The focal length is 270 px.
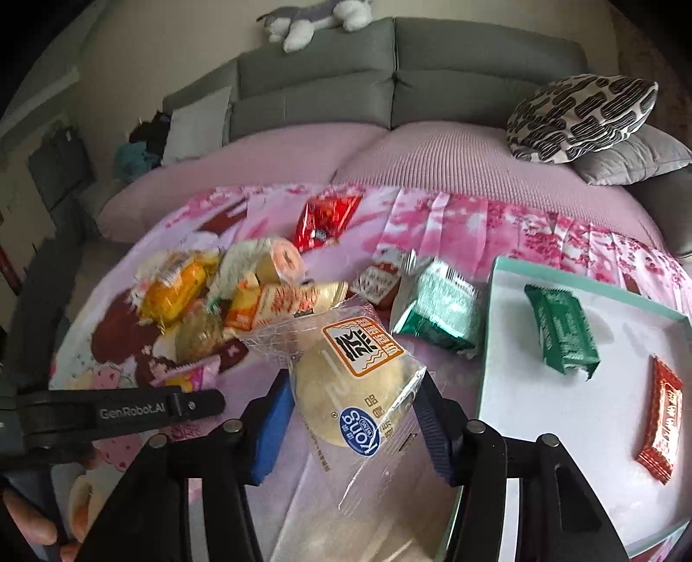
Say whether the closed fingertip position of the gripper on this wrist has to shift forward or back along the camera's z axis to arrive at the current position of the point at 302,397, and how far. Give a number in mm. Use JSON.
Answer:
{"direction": "back", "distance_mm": 22}

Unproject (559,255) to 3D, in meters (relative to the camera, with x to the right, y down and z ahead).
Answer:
(0.235, -0.056, 0.229)

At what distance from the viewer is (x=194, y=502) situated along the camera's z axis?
12.4cm

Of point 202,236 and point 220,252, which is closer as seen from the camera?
point 220,252

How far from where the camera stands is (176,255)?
246 millimetres

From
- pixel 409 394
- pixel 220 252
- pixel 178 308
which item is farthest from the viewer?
pixel 220 252

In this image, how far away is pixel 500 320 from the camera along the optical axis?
0.188 meters

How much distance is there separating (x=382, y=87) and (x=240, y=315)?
97.1 cm

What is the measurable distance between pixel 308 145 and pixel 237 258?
0.529 m

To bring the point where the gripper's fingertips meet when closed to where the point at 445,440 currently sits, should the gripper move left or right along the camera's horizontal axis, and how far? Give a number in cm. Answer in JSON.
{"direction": "right", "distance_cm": 2.8}

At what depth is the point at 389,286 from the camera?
201mm

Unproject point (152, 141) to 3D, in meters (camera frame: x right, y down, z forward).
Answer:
(-1.129, -0.936, 0.977)

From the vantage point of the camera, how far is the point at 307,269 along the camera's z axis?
26.4 centimetres

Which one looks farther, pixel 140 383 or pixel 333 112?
pixel 333 112

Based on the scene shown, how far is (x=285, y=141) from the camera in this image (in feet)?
2.264

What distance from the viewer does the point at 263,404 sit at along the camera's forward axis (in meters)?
0.090

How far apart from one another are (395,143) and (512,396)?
567 mm

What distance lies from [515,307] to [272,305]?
19.6 cm

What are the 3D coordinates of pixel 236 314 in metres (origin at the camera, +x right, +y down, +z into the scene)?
(-0.088, 0.007, 0.193)

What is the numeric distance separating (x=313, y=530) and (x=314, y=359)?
11.0 centimetres

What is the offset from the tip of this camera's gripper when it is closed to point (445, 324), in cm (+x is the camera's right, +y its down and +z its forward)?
(5.9, -2.4, 3.3)

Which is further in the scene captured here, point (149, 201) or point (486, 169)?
point (149, 201)

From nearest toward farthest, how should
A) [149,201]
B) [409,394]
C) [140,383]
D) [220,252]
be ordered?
[409,394] < [140,383] < [220,252] < [149,201]

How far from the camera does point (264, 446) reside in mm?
73

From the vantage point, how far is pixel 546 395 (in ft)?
0.465

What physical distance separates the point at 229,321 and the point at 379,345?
0.135 meters

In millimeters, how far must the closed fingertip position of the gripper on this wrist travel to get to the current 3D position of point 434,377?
71
